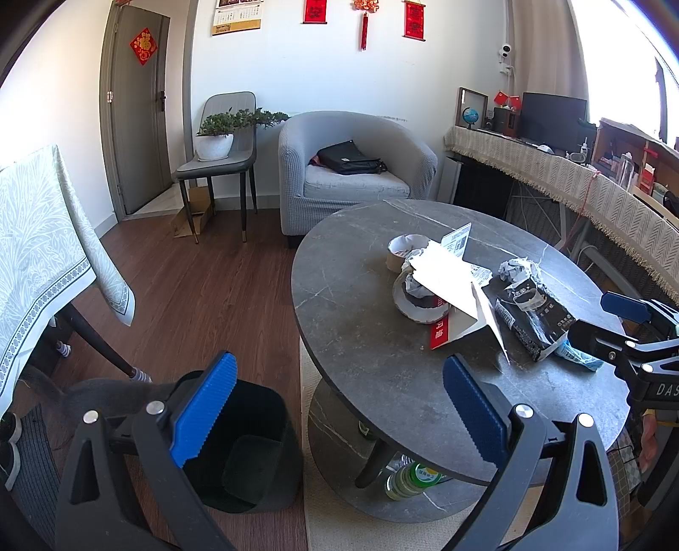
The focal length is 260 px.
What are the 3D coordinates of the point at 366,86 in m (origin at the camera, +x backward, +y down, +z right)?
(-1.280, -1.203, 0.182)

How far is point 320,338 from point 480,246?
0.921ft

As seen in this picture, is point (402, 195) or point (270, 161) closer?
point (402, 195)

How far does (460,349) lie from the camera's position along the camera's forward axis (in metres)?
0.186

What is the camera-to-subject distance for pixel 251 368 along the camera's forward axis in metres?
0.734

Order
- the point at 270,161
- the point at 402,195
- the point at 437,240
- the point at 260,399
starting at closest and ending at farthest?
1. the point at 437,240
2. the point at 260,399
3. the point at 402,195
4. the point at 270,161

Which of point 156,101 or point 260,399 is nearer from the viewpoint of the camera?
point 260,399

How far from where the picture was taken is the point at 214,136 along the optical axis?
3.469 feet

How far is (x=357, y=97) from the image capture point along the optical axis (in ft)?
4.336

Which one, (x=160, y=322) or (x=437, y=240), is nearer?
(x=437, y=240)

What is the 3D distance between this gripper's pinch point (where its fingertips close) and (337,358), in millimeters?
50

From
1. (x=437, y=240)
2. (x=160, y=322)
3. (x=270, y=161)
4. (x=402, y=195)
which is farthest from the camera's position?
(x=270, y=161)

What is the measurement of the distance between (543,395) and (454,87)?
189.2cm

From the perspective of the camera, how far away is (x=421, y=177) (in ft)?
3.482

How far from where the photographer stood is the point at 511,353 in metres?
0.181

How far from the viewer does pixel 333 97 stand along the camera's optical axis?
1.317 meters

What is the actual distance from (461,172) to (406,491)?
160.9cm

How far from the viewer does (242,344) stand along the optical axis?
80.4 centimetres

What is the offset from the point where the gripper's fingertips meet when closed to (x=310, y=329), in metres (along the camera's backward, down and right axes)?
(-0.067, 0.003, -0.020)

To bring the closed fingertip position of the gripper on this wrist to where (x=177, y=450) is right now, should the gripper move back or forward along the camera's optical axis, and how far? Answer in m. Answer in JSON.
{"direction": "back", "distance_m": 0.078}

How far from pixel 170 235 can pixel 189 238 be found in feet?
0.596

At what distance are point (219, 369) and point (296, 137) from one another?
113.7cm

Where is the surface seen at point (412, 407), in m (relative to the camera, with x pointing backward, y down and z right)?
(-0.147, 0.080, 0.048)

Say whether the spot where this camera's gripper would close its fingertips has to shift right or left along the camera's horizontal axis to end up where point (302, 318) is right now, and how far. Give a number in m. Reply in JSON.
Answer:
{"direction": "left", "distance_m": 0.027}

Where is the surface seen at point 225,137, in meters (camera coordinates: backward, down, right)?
(-1.108, -0.736, -0.573)

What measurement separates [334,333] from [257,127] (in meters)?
1.578

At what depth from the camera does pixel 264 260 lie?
120.3cm
